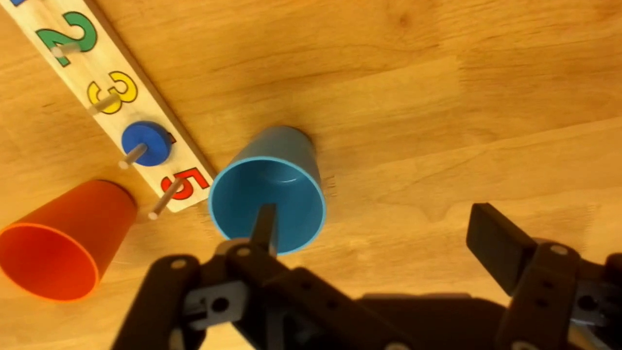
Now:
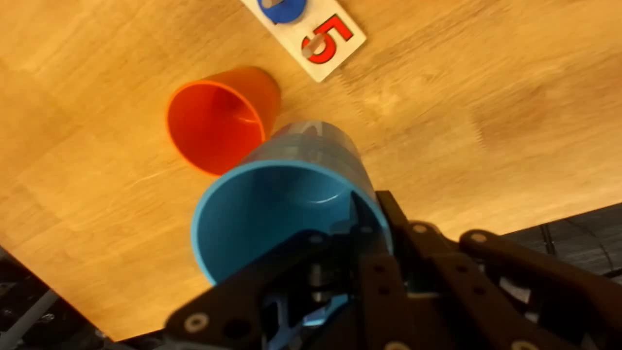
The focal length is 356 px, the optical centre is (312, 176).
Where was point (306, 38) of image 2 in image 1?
[166, 178]
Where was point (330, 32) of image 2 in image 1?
[189, 179]
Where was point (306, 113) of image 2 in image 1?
[161, 228]
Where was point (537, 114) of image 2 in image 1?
[350, 268]
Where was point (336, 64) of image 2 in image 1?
[192, 203]
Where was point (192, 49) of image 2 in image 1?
[49, 152]
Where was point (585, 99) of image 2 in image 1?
[383, 265]
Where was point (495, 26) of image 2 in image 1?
hidden
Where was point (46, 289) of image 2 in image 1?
out of view
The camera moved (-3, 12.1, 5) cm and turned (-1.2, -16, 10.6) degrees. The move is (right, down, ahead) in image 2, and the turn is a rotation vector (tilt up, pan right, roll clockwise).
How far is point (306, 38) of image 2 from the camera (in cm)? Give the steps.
Match in image 1: (166, 178)
Lens distortion: small
With the camera's turn undone = (166, 178) rotated by (1.2, 16, -10.6) degrees = (274, 187)
Disparity in y = 187 - 38 = 149 px
Pixels from centre = 187 - 176 = 11 px
Depth = (focal length * move down - pixels from centre * move ahead) / disparity = (356 * 12.1 - 11 * 5) / 149 = (4307.6 - 55) / 149 = 4252.6 / 149 = 28.5 cm
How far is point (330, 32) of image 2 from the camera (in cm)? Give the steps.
Match in image 1: (189, 179)
Lens distortion: small
With the camera's turn undone = (189, 179) rotated by (1.2, 16, -10.6) degrees = (294, 184)
Disparity in y = 184 - 32 = 152 px
Pixels from centre = 184 - 176 = 8 px
Depth = (focal length * move down - pixels from centre * move ahead) / disparity = (356 * 12.1 - 8 * 5) / 152 = (4307.6 - 40) / 152 = 4267.6 / 152 = 28.1 cm
